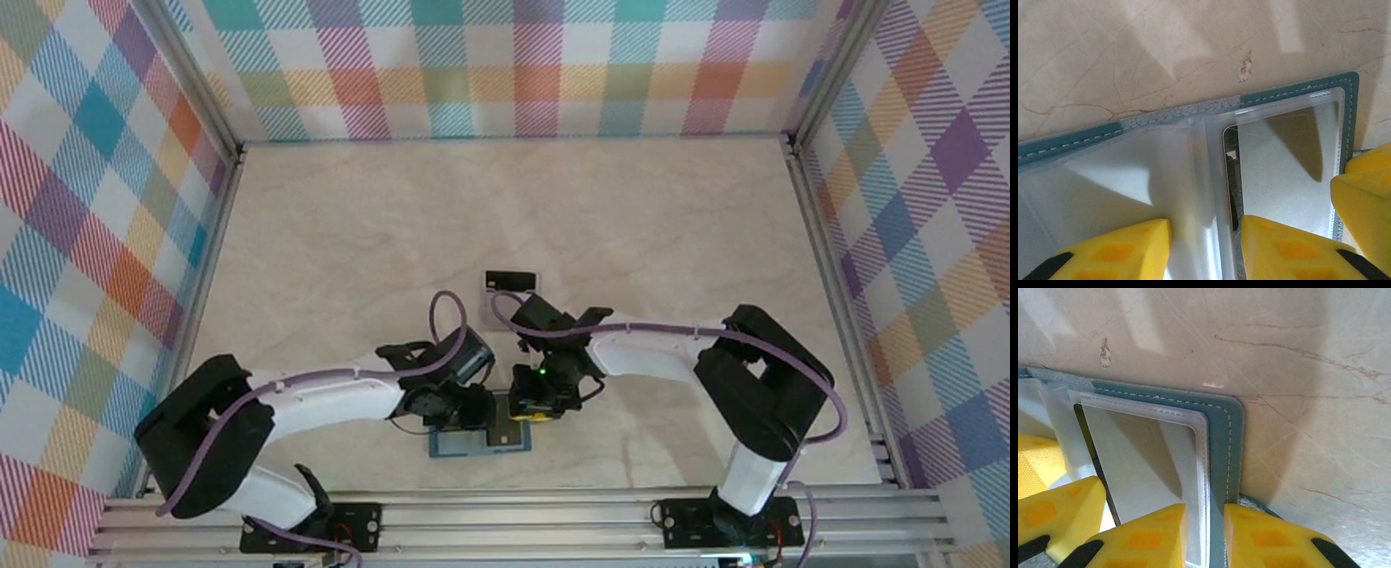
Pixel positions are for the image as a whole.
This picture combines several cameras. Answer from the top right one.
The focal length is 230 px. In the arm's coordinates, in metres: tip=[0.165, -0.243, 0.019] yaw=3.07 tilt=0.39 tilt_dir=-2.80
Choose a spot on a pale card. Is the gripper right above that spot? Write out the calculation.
Pale card: pixel (1285, 162)
Where the gripper would land: (1201, 224)
Offset right in the picture ≈ 0.039 m
Offset up in the picture ≈ 0.022 m
Picture right, in the arm's axes = (cos(yaw), sin(yaw)) = (cos(3.07), sin(3.07)) = (-0.997, 0.072)
Picture up, in the arm's axes = (-sin(yaw), cos(yaw)) = (-0.072, -0.997)
Move = offset right × picture right + offset up × picture up = 0.039 × (-0.997, 0.072) + 0.022 × (-0.072, -0.997) = (-0.040, -0.019) m
Goal = tip + move = (0.165, -0.243) + (-0.040, -0.019) = (0.125, -0.262) m
Length of the move = √((-0.040)² + (-0.019)²) = 0.044 m
Lined up (within 0.02 m)? 0.044 ≥ 0.02, so no
